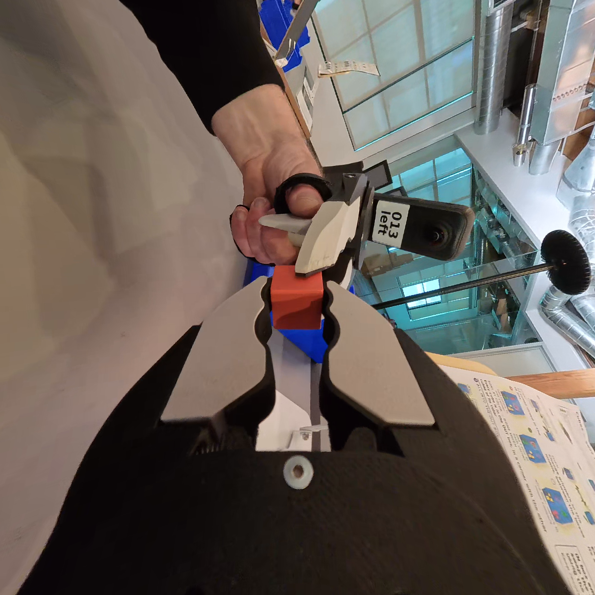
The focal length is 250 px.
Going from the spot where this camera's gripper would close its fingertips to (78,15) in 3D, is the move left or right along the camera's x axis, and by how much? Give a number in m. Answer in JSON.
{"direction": "left", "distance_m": 0.225}

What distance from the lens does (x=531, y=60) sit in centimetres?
295.1

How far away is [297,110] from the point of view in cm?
158.7

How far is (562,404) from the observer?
0.446 m

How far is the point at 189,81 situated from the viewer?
0.713 feet

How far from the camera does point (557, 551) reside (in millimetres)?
263

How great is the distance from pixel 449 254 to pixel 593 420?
4.214 metres

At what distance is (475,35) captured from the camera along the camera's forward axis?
3.615 metres

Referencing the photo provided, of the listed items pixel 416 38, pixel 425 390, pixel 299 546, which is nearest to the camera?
pixel 299 546

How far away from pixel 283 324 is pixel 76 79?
1.040 ft

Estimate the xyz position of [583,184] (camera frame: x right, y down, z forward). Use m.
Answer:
(2.832, -1.117, 2.468)

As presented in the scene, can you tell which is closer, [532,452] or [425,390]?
[425,390]

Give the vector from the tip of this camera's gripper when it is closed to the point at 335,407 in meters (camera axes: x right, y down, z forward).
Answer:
(0.010, 0.040, -0.073)

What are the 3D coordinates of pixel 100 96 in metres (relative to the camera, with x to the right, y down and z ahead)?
(-0.200, -0.204, 0.254)

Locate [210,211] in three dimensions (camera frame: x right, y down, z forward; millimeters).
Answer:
(-127, -125, 365)

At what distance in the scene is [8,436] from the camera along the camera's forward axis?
14.5 cm

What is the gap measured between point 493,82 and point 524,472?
5.144m

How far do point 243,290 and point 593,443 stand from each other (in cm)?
432.4

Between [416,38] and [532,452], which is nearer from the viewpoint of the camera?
[532,452]

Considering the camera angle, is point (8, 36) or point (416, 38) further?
point (416, 38)

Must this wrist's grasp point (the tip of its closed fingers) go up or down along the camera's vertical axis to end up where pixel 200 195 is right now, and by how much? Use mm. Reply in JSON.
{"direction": "up", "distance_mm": 138}

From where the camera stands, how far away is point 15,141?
0.183 meters

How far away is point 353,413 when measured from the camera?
68mm

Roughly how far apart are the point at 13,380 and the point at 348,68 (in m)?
2.454

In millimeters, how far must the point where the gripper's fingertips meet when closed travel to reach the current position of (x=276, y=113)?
179

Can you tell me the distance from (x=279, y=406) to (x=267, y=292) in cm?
31.9

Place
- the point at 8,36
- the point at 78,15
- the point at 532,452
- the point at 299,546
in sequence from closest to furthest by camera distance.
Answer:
the point at 299,546 → the point at 8,36 → the point at 78,15 → the point at 532,452
